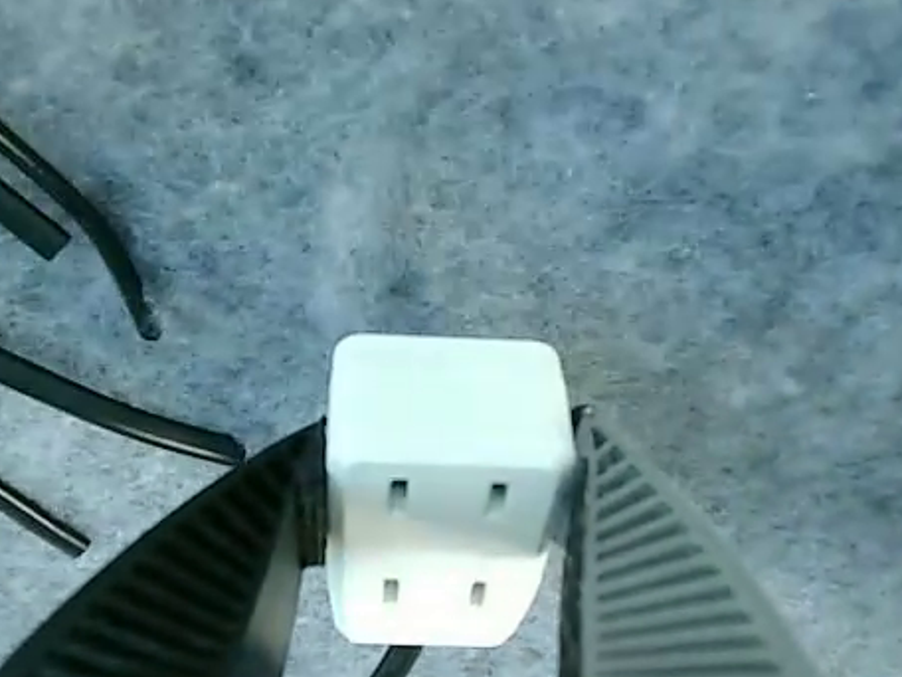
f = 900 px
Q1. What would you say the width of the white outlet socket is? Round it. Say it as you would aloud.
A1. three centimetres

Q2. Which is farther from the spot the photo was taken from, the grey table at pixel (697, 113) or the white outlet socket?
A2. the grey table

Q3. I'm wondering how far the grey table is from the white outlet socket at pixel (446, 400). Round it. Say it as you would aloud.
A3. seven centimetres

